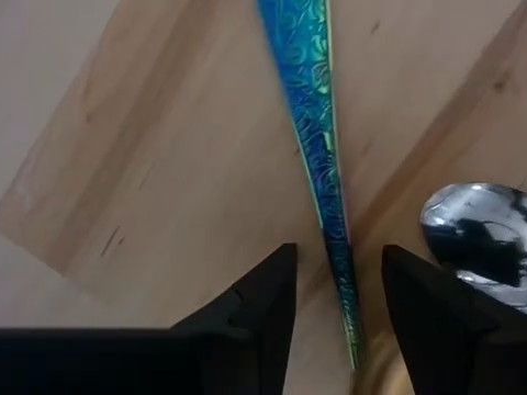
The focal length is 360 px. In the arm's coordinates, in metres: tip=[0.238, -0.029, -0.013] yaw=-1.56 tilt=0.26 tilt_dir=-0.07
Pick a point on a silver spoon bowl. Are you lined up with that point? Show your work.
Silver spoon bowl: at (507, 247)
Spot straight below the gripper: (344, 262)
Offset right in the picture ≈ 0.047 m
Offset up in the picture ≈ 0.006 m
Picture right, in the arm's axes = (cos(yaw), sin(yaw)) = (cos(-1.56), sin(-1.56)) = (0.011, -1.000)
Picture up, in the arm's axes = (-sin(yaw), cos(yaw)) = (1.000, 0.011)
Move = offset right · picture right + offset up · picture up = 0.047 · (0.011, -1.000) + 0.006 · (1.000, 0.011) = (0.007, -0.047) m
Goal = tip + move = (0.238, -0.029) + (0.007, -0.047) = (0.245, -0.076) m
Length of the move = √(0.007² + (-0.047)²) = 0.048 m
Lined up (within 0.02 m)? 0.048 ≥ 0.02, so no
